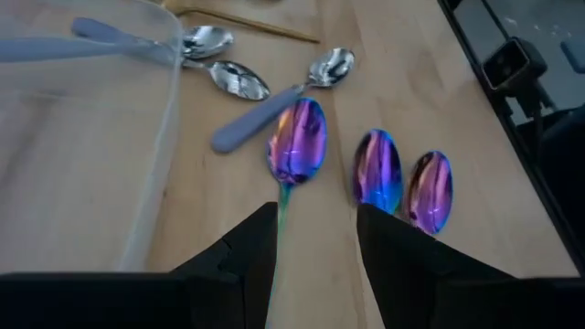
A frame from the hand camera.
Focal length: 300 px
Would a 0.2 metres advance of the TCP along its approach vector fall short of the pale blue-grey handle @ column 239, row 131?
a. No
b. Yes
a
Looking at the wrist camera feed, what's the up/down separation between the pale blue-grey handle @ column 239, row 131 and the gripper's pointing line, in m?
Up by 0.007 metres.
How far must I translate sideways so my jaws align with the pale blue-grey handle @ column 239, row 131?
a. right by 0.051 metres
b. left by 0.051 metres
b
